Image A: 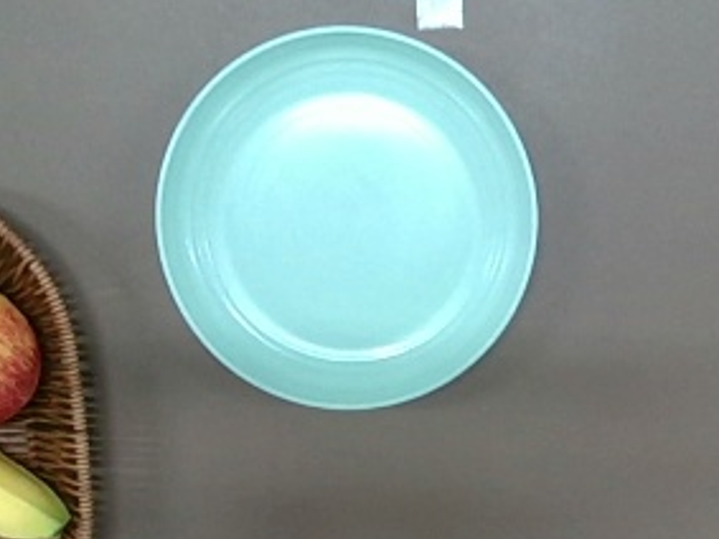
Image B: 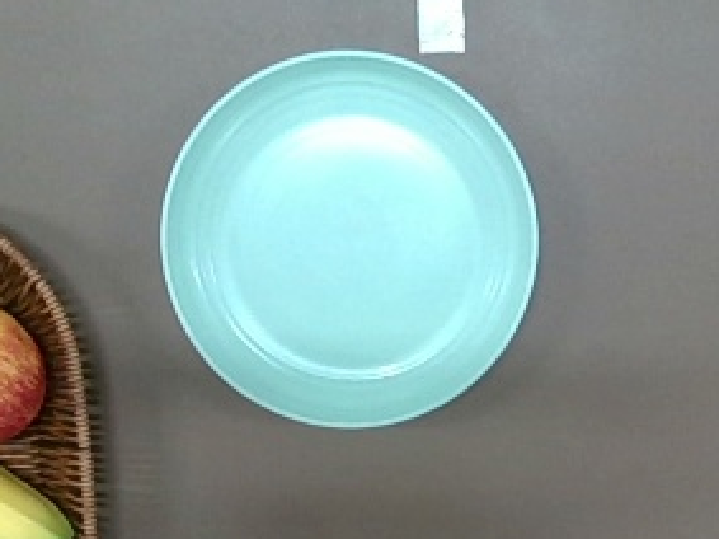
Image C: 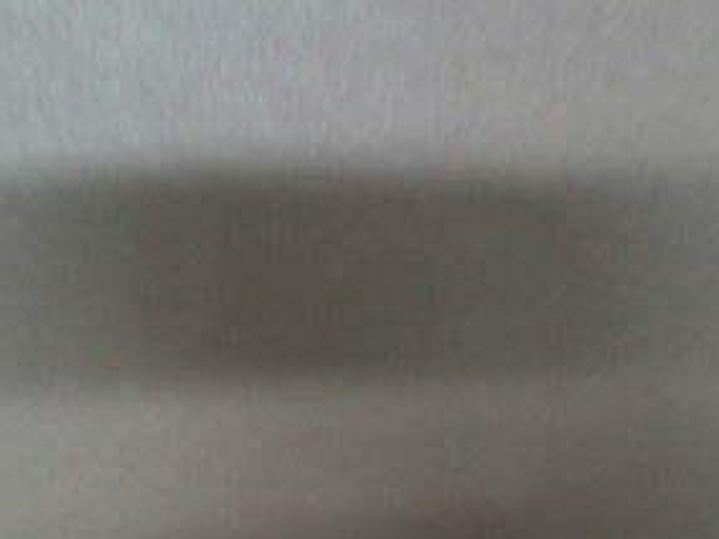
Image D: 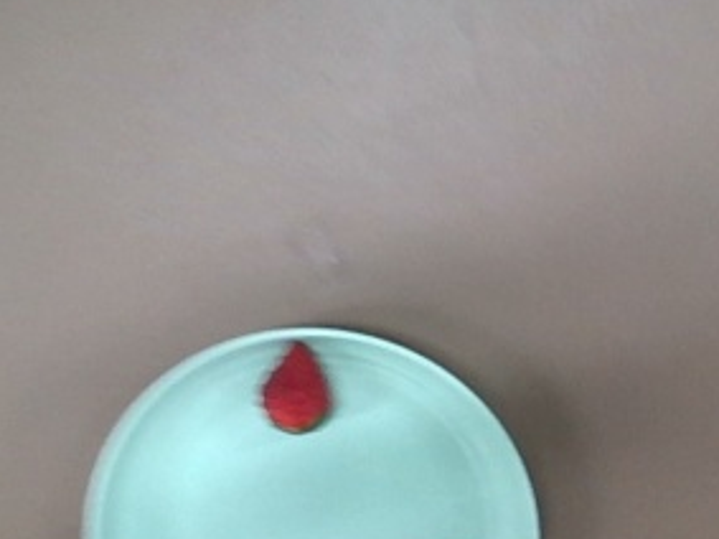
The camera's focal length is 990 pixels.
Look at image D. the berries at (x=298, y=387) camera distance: 415mm
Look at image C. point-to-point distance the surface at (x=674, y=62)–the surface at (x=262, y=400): 76mm
